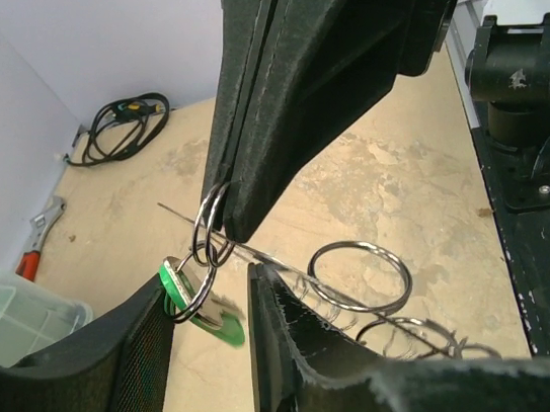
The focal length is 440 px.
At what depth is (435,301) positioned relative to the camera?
43.0cm

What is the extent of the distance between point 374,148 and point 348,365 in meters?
0.53

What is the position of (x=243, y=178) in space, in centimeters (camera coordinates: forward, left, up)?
(10.3, 0.8, 0.6)

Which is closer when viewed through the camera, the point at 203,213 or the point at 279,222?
the point at 203,213

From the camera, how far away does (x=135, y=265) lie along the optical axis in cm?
60.2

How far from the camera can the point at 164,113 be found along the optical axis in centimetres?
79.9

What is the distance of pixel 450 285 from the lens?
43.4 cm

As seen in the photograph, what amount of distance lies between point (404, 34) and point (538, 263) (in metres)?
0.36

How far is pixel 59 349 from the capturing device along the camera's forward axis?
76mm

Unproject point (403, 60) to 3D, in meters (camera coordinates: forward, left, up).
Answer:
(0.142, -0.041, 0.047)

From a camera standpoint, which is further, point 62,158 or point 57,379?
point 62,158

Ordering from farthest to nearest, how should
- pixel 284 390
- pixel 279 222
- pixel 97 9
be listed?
pixel 97 9 > pixel 279 222 > pixel 284 390

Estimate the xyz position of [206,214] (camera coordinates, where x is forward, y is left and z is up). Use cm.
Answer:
(10.8, 1.7, -0.2)

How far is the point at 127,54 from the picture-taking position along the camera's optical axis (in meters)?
0.79

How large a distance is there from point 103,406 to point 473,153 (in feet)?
1.74

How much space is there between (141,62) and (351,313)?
619 millimetres

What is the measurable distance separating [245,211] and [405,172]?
1.515ft

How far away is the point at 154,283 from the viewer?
0.12m

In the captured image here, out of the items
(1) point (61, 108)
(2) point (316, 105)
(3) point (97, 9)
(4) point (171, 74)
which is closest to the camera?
(2) point (316, 105)

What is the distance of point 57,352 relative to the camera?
7.3 centimetres

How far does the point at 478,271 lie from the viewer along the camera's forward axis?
0.43 metres

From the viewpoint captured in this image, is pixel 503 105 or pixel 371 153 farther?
pixel 371 153

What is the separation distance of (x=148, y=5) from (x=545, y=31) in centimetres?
58.6
